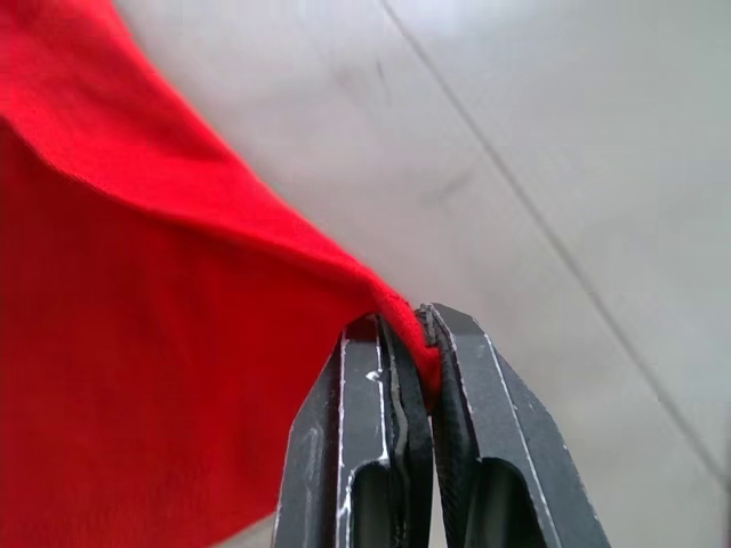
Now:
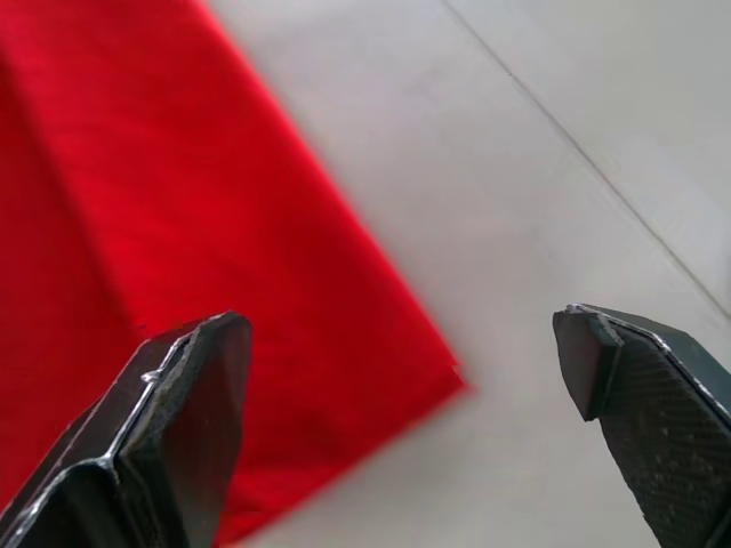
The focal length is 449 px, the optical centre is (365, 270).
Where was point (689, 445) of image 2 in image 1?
on the gripper
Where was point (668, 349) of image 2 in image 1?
on the gripper
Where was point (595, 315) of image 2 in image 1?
on the gripper
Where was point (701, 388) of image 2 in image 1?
on the gripper
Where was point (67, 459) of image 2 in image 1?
on the gripper
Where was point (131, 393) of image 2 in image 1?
on the gripper
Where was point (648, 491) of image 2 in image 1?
on the gripper
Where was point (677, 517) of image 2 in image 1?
on the gripper
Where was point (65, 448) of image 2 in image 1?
on the gripper
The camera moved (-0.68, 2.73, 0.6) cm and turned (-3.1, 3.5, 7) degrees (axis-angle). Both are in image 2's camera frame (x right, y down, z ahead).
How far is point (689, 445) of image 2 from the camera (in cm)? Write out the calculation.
Match in image 1: it moves with the camera, so can't triangulate
Depth by eye ≈ 6.2 cm
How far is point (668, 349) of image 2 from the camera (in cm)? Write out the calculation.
Match in image 1: it moves with the camera, so can't triangulate
Depth by eye ≈ 6.8 cm
